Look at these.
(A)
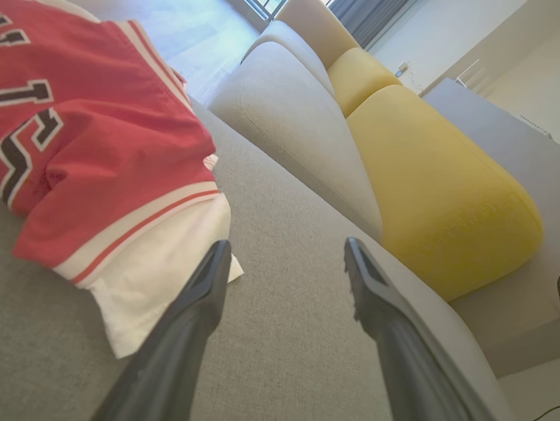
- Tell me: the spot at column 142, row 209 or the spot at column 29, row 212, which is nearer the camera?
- the spot at column 29, row 212
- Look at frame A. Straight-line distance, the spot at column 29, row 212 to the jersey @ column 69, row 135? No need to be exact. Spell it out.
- forty-seven millimetres
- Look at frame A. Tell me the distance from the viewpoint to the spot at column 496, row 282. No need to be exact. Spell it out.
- eight hundred twenty-five millimetres
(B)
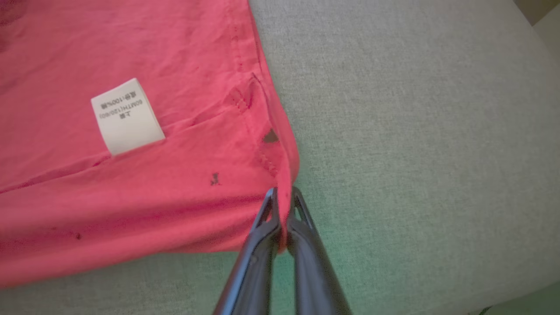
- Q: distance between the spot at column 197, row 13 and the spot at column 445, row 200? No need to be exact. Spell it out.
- two hundred five millimetres
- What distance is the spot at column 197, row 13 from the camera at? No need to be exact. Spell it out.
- one hundred forty-seven millimetres
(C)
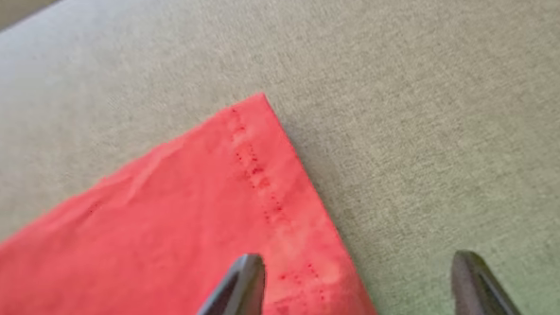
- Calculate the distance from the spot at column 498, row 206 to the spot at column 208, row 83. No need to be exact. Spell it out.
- one hundred thirty-four millimetres
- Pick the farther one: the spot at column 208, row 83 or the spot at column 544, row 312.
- the spot at column 208, row 83
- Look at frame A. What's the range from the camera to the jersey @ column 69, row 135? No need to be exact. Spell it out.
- one hundred fifty-six millimetres
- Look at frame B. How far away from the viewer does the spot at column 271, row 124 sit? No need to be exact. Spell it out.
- one hundred eighteen millimetres
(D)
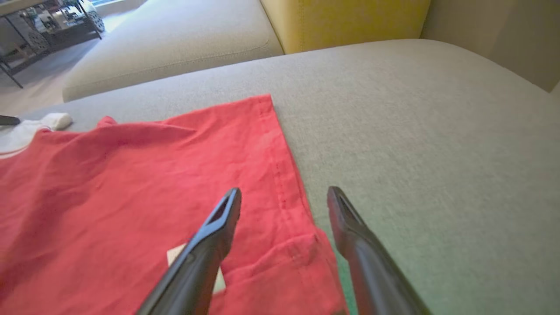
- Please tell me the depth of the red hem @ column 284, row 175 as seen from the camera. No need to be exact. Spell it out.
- one hundred fifty-seven millimetres
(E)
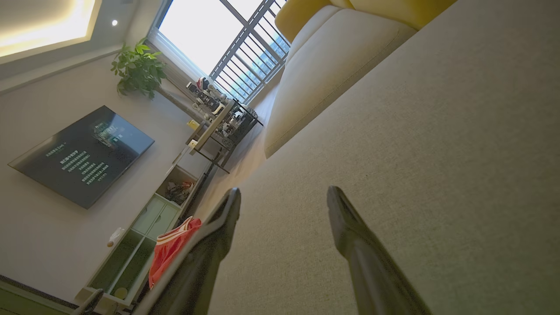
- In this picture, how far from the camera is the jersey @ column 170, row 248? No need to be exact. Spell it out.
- four hundred fifty-four millimetres
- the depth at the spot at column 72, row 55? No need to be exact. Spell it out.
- two thousand seven hundred fifty-six millimetres
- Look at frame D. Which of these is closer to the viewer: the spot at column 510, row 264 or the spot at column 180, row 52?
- the spot at column 510, row 264
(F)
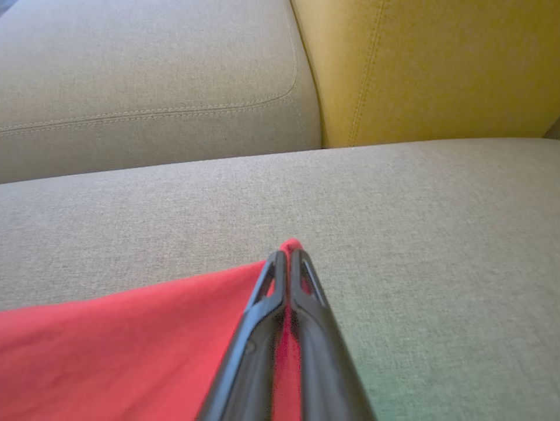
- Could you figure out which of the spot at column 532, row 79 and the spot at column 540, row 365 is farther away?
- the spot at column 532, row 79
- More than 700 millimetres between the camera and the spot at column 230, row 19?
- no
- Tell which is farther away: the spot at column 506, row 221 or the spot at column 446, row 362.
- the spot at column 506, row 221
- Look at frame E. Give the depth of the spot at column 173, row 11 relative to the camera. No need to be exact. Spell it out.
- three thousand four hundred eleven millimetres
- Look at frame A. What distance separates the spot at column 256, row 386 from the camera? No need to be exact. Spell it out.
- two hundred one millimetres
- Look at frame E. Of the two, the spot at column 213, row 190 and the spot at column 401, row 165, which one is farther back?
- the spot at column 213, row 190
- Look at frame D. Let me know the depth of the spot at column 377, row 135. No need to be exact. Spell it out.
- one hundred eighty-seven millimetres
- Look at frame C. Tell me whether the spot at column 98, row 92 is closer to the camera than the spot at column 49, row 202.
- no
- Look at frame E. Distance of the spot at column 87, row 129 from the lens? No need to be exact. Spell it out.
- two thousand three hundred seventy-five millimetres
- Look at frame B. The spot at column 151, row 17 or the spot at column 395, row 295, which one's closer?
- the spot at column 395, row 295
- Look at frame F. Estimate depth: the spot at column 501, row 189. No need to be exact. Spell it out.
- one hundred ninety-six millimetres
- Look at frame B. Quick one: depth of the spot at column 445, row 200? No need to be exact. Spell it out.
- one hundred thirty-two millimetres
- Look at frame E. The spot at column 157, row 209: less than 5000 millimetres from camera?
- yes
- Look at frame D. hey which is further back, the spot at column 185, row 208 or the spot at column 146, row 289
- the spot at column 185, row 208
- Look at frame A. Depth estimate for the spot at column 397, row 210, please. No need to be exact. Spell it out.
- nine hundred four millimetres
